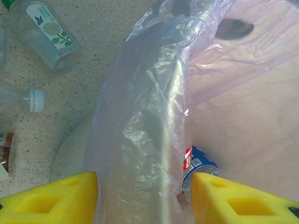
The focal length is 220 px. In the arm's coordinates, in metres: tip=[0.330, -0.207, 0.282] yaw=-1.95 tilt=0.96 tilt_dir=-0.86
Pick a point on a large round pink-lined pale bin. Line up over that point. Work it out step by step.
Large round pink-lined pale bin: at (146, 110)
Going straight down, the gripper lands at: (40, 180)
Error right in the picture ≈ -0.019 m, after correcting for the viewing angle (in raw pixels, the point is right of the landing spot)
Error up in the picture ≈ 0.021 m
Picture right, in the arm's axes = (cos(yaw), sin(yaw)) = (cos(-1.95), sin(-1.95)) = (-0.370, -0.929)
Picture up, in the arm's axes = (-sin(yaw), cos(yaw)) = (0.929, -0.370)
Move = error right · picture right + error up · picture up = -0.019 · (-0.370, -0.929) + 0.021 · (0.929, -0.370) = (0.027, 0.010) m
Goal = tip + move = (0.330, -0.207) + (0.027, 0.010) = (0.357, -0.197) m
Distance to move = √(0.027² + 0.010²) = 0.029 m
Lined up before the move (within 0.02 m)? 0.029 ≥ 0.02, so no
